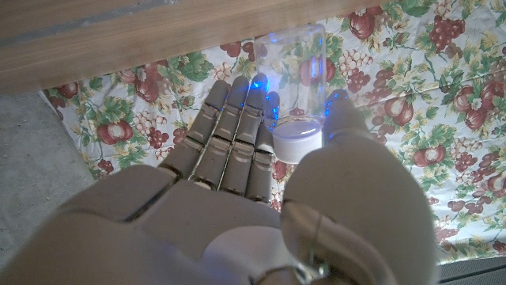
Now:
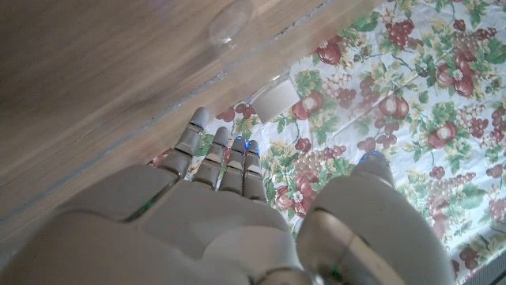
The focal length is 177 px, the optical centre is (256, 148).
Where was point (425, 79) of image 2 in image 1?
[443, 95]
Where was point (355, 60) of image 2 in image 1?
[384, 44]
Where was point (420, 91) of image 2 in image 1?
[431, 105]
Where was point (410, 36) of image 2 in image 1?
[454, 41]
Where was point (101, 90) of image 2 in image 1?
out of view
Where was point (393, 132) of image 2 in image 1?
[385, 134]
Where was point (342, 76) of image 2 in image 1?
[364, 56]
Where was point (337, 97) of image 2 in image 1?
[349, 77]
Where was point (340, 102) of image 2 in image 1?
[349, 83]
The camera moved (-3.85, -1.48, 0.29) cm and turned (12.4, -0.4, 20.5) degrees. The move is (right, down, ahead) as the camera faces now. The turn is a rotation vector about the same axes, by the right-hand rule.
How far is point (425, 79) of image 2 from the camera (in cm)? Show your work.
In image 1: (443, 95)
Lens distortion: small, but non-square pixels can throw off triangulation
Estimated depth ≈ 52.0 cm
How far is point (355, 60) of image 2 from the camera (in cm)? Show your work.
In image 1: (384, 44)
Lens distortion: small, but non-square pixels can throw off triangulation
Estimated depth ≈ 50.7 cm
